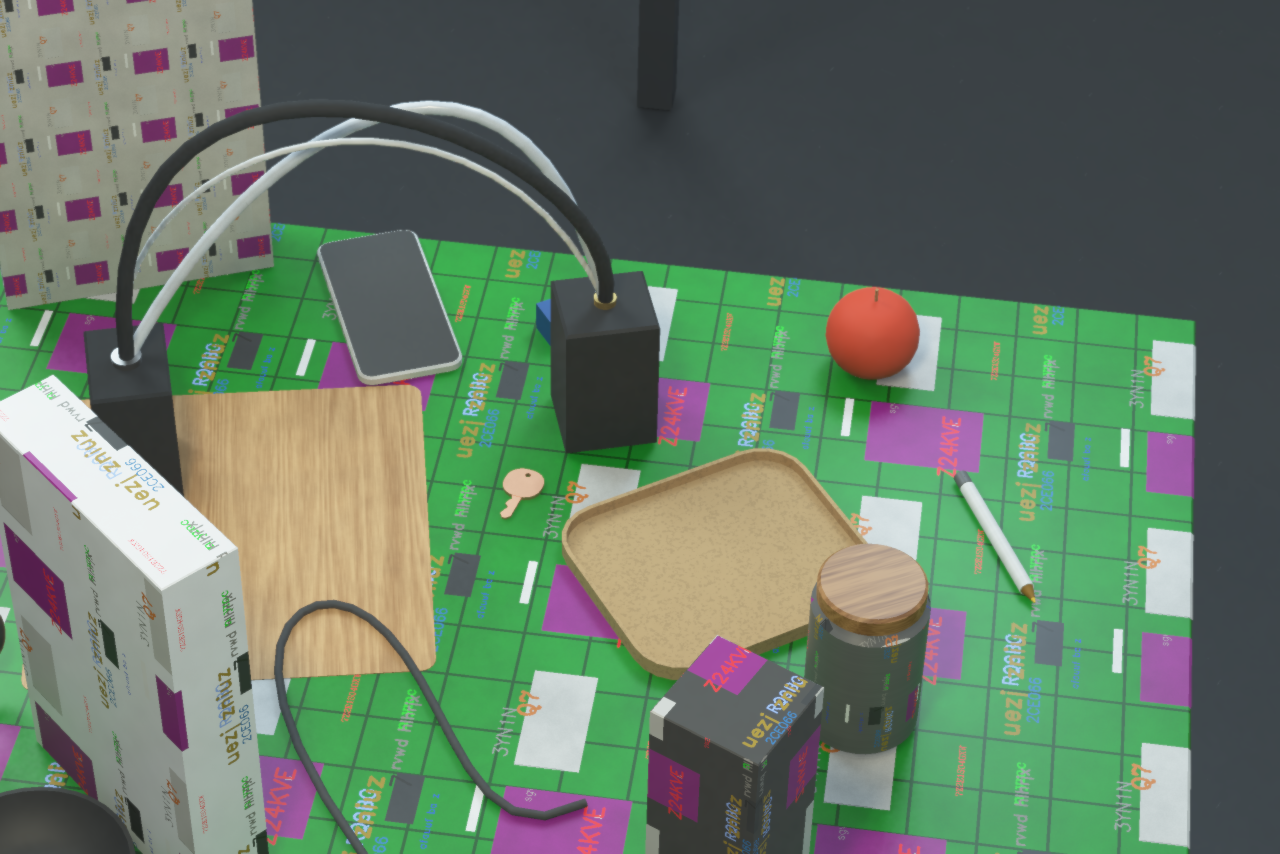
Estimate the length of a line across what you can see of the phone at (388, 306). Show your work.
Physical size ≈ 7.7 cm
Edge pixels: (340, 323), (437, 290)
Size in pixels = √((437 - 340)² + (323 - 290)²) = 102 px
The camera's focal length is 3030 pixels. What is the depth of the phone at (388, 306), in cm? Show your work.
Distance from the camera = focal length · physical size / size in pixels = 3030 · 7.7 / 102 = 228.7 cm
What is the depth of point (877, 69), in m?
3.718
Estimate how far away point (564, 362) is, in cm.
207.1
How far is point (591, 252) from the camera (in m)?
2.016
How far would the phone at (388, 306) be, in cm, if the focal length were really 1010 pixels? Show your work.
Distance from the camera = focal length · physical size / size in pixels = 1010 · 7.7 / 102 = 76.2 cm
